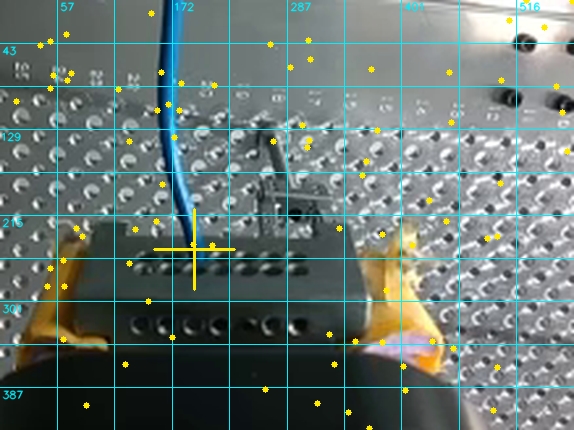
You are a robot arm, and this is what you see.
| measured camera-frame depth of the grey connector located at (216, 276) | 0.119 meters |
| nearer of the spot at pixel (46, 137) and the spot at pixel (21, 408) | the spot at pixel (21, 408) |
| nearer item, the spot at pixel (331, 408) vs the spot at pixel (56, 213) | the spot at pixel (331, 408) |
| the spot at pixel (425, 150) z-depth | 0.454 meters |
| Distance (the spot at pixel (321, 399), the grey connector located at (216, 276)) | 0.042 meters |
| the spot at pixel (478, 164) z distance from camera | 0.460 meters |
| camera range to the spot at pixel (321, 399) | 0.081 meters |
